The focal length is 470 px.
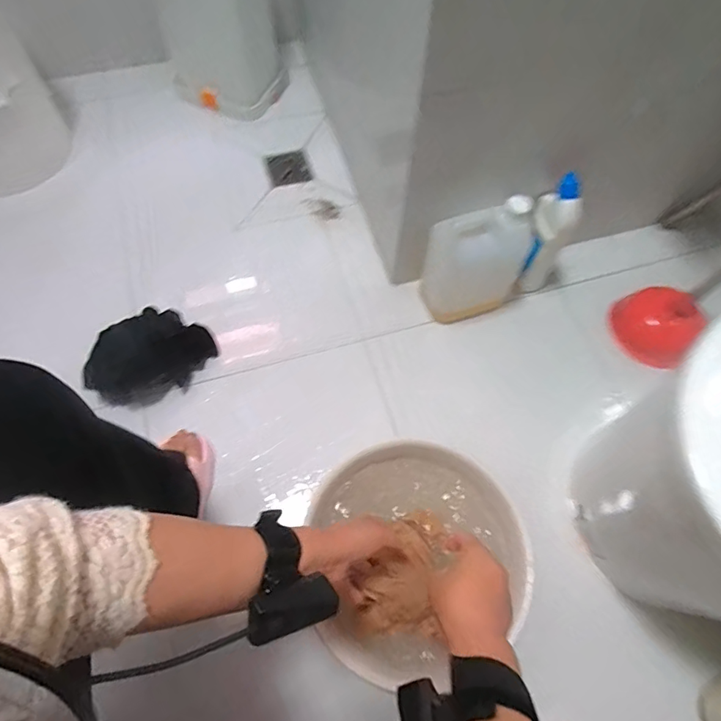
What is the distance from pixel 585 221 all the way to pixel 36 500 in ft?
3.064

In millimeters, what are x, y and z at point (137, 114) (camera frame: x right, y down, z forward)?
(-523, -575, 1106)

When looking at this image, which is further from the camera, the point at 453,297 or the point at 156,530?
the point at 453,297

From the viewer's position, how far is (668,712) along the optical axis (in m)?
0.671

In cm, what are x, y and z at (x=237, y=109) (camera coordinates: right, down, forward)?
(-29.4, -60.3, 113.3)

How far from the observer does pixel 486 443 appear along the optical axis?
2.787 feet

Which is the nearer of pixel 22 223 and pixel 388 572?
pixel 388 572

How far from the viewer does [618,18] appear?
657 millimetres

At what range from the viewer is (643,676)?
0.705 metres

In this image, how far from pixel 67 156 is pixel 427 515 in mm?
1061

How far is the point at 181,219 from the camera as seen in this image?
1049 millimetres

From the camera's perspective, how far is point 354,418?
835mm

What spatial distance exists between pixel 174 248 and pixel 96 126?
0.355 meters

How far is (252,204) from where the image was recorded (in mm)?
1041

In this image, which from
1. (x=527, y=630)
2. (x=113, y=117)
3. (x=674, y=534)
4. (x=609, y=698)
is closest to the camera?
(x=674, y=534)

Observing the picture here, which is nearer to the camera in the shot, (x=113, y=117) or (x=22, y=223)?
(x=22, y=223)

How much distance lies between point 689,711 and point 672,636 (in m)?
0.091

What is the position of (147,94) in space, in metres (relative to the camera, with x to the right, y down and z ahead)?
(-0.507, -0.634, 1.126)

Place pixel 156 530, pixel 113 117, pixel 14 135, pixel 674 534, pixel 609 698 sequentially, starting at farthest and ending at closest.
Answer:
pixel 113 117 > pixel 14 135 > pixel 609 698 > pixel 674 534 > pixel 156 530

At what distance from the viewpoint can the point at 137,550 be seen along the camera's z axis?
0.995ft

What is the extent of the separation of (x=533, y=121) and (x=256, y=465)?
2.280ft

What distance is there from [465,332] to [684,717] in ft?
2.124

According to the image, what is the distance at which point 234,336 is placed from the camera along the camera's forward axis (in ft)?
2.776
